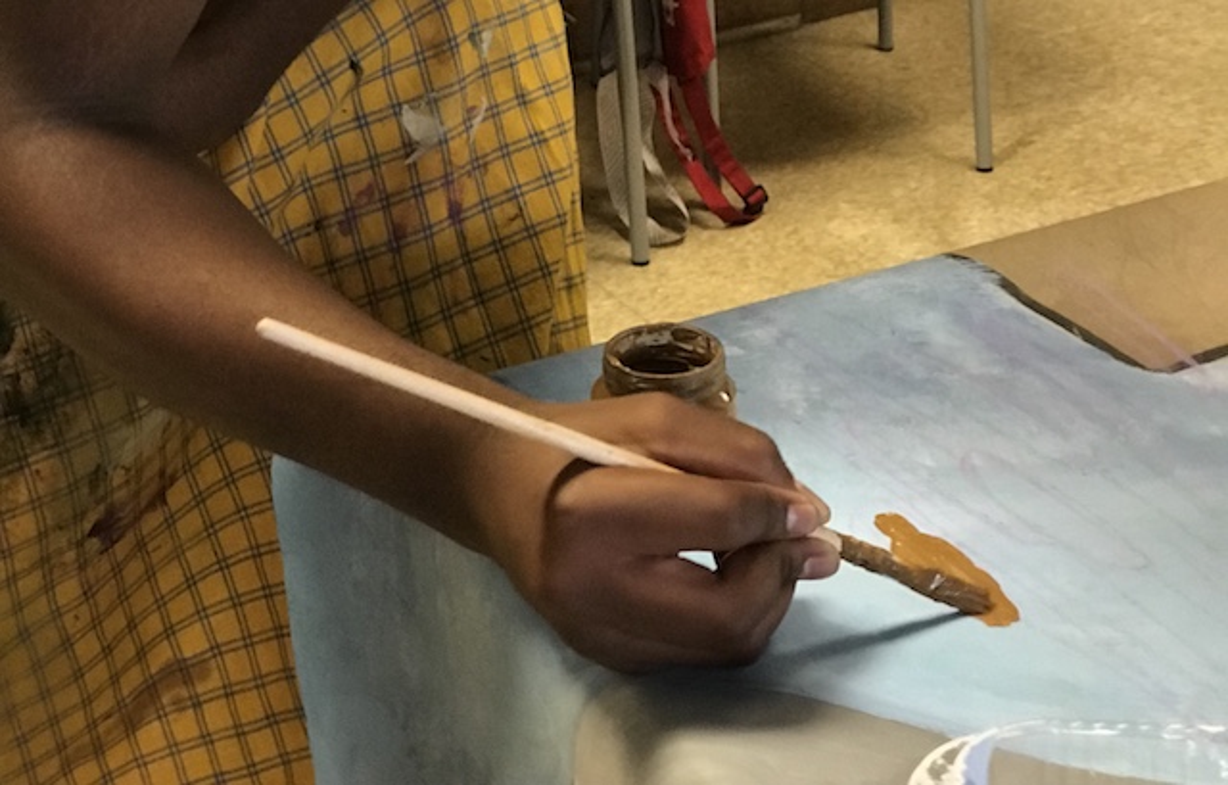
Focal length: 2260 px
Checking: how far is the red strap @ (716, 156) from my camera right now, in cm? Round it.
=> It's 187 cm away.
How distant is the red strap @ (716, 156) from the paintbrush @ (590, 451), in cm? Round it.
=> I'd say 122 cm.
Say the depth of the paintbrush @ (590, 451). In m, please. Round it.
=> I'd estimate 0.67 m.
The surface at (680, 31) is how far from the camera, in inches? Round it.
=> The surface at (680, 31) sits about 70 in away.
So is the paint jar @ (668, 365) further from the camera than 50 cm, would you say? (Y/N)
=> Y
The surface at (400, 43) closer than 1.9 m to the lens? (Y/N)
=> Y
